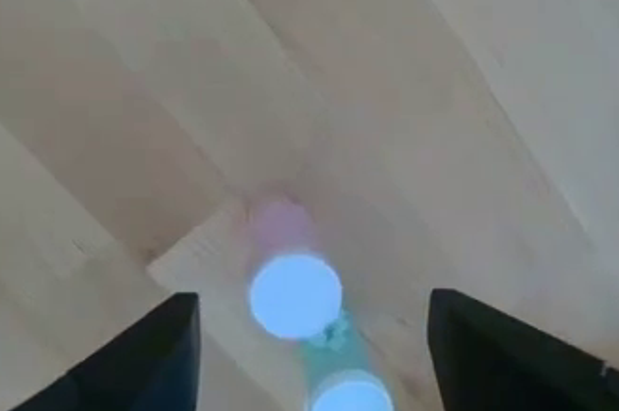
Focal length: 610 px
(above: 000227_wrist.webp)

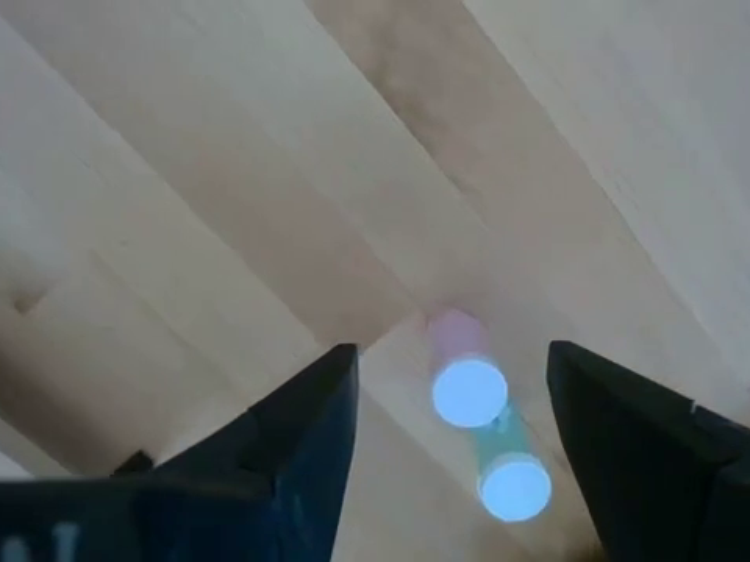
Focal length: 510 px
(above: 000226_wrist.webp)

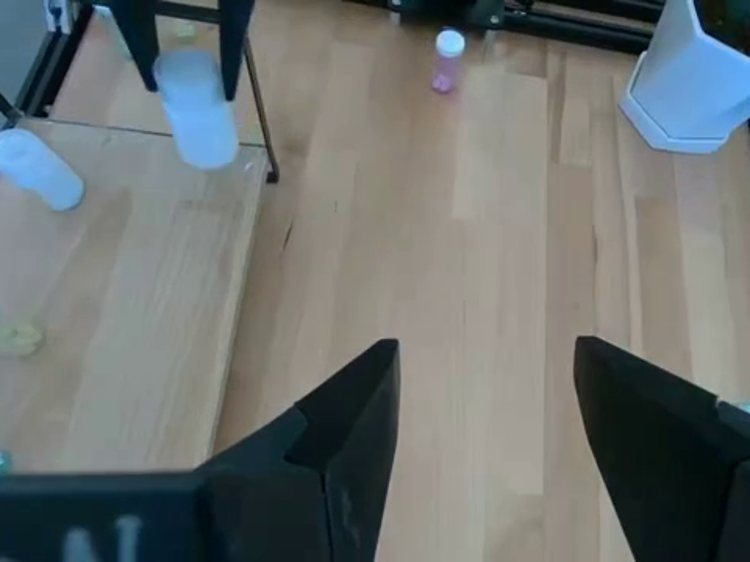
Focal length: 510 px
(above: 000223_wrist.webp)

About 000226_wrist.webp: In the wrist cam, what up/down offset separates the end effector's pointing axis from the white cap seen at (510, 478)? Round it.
From the hand camera's perspective, the white cap seen at (510, 478) is offset from the gripper centerline by 8 cm down.
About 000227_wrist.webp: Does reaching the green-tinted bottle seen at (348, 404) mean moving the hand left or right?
Compared with the jaws, the green-tinted bottle seen at (348, 404) is off to the right.
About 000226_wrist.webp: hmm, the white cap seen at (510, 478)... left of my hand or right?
To line up with the white cap seen at (510, 478), the gripper must shift right.
